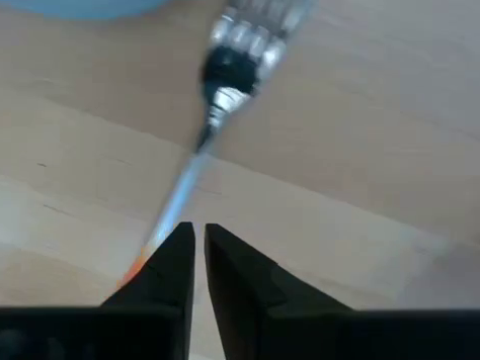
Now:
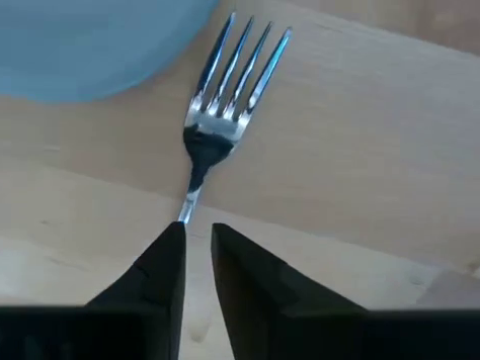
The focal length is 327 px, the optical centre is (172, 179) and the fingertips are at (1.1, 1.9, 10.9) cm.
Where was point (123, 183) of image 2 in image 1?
[130, 126]
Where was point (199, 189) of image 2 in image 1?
[211, 140]
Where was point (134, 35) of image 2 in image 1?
out of view
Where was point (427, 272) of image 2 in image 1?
[434, 243]
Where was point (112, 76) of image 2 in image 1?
out of view
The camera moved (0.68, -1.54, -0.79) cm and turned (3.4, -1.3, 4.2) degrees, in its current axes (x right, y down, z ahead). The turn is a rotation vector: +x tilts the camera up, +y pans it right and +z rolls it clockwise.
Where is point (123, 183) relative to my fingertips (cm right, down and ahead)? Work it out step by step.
In image 1: (130, 126)
Lens distortion: small
Corrected for the turn = (130, 126) rotated by (-3.4, 1.3, -4.2) degrees = (135, 149)
Parallax in y = 149 - 183 = -34 px
Pixels from centre = 149 - 179 = -30 px
Depth = (focal length * move down - pixels from centre * move ahead) / parallax = (327 * (-1.54) - (-30) * (-0.79)) / (-34) = (-503.58 - 23.7) / (-34) = -527.28 / (-34) = 15.5 cm
Right of the camera = (x - centre x) * depth / focal length = (123 - 172) * 15.5 / 327 = -2.3 cm
Down from the camera = (y - centre y) * depth / focal length = (183 - 179) * 15.5 / 327 = 0.2 cm
Offset = (right, down, depth) - fingertips = (-2.3, 0.2, 15.5) - (1.1, 1.9, 10.9) = (-3.4, -1.7, 4.6) cm
Between the fingers? no
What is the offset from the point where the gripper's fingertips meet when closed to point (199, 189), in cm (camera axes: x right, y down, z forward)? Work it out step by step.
In image 1: (211, 140)
Lens distortion: small
Corrected for the turn = (211, 140) rotated by (-3.4, 1.3, -4.2) degrees = (216, 156)
Parallax in y = 156 - 189 = -33 px
Pixels from centre = 156 - 179 = -23 px
Depth = (focal length * move down - pixels from centre * move ahead) / parallax = (327 * (-1.54) - (-23) * (-0.79)) / (-33) = (-503.58 - 18.17) / (-33) = -521.75 / (-33) = 15.8 cm
Right of the camera = (x - centre x) * depth / focal length = (199 - 172) * 15.8 / 327 = 1.3 cm
Down from the camera = (y - centre y) * depth / focal length = (189 - 179) * 15.8 / 327 = 0.5 cm
Offset = (right, down, depth) - fingertips = (1.3, 0.5, 15.8) - (1.1, 1.9, 10.9) = (0.2, -1.4, 4.9) cm
Between the fingers? no
